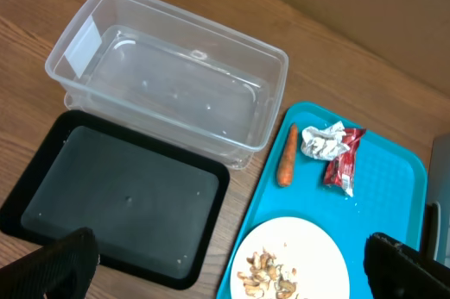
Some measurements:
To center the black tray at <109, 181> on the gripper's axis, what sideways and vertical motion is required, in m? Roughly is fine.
The gripper should go 0.19 m to the left and 0.16 m down.
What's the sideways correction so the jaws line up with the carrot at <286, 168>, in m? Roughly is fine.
Estimate: 0.09 m to the right.
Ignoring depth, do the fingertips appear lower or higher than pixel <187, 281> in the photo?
In the photo, the fingertips appear higher than pixel <187, 281>.
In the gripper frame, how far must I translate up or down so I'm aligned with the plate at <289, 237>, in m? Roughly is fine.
In the gripper's frame, the vertical correction needed to align with the plate at <289, 237> is 0.26 m down.
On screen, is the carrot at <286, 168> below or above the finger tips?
In the image, the carrot at <286, 168> is above the finger tips.
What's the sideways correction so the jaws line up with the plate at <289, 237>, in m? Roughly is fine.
Estimate: 0.09 m to the right.
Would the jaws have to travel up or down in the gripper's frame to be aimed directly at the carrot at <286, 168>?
In gripper coordinates, pointing straight at the carrot at <286, 168> requires the gripper to move down.
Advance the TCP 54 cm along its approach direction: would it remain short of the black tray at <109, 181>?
No.
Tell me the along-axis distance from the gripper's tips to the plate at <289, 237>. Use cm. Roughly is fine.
The plate at <289, 237>: 27 cm.
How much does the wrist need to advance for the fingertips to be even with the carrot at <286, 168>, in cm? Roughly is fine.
Still 34 cm.
